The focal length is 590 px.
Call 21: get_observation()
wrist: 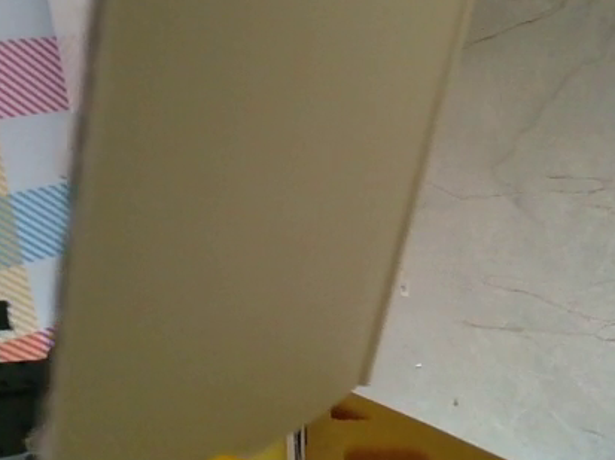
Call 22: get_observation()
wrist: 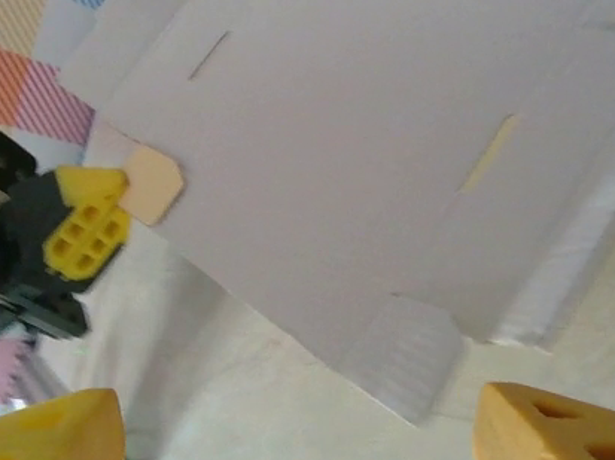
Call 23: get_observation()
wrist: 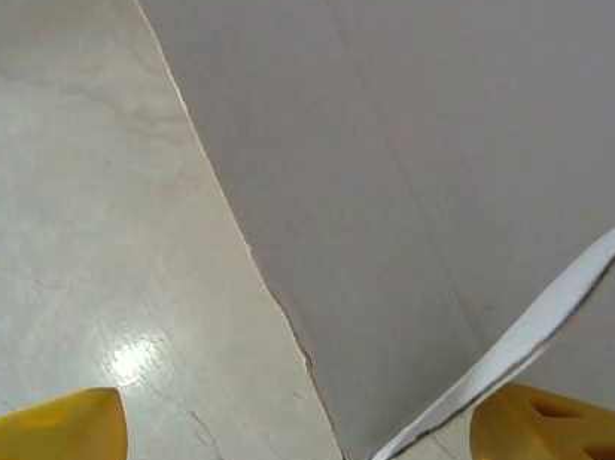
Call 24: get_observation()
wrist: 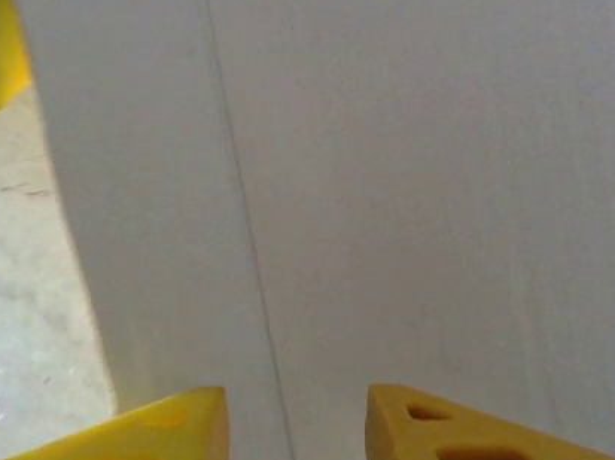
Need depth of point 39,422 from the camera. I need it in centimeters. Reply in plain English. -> Looks like 15.0 centimeters.
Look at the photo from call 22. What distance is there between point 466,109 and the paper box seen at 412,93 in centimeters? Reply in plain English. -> Roughly 3.0 centimeters.
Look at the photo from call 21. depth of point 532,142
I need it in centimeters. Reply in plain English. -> 18.6 centimeters, roughly.
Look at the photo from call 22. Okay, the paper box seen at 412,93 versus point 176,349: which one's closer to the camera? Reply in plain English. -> The paper box seen at 412,93, it seems.
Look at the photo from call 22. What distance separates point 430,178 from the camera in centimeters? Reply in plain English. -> Approximately 24.8 centimeters.
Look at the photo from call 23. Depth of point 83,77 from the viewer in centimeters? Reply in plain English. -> Approximately 21.7 centimeters.
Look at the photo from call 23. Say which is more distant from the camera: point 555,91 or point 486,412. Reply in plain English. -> Point 555,91 is deeper.
